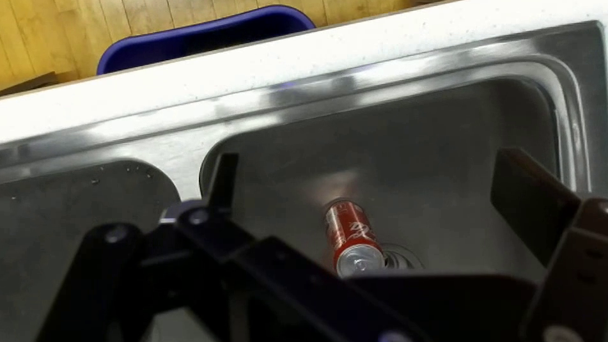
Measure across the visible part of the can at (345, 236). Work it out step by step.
Physical span ~ 5.6 cm
Edges: (328, 241), (372, 231)
Apparent span = sqrt((372 - 328)**2 + (241 - 231)**2) = 45 px
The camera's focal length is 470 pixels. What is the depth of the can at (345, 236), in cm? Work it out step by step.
Depth = focal length * physical span / apparent span = 470 * 5.6 / 45 = 58.5 cm
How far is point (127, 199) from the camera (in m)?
0.585
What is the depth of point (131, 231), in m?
0.109
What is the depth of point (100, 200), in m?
0.585
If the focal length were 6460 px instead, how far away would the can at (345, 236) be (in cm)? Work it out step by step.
Depth = focal length * physical span / apparent span = 6460 * 5.6 / 45 = 803.9 cm
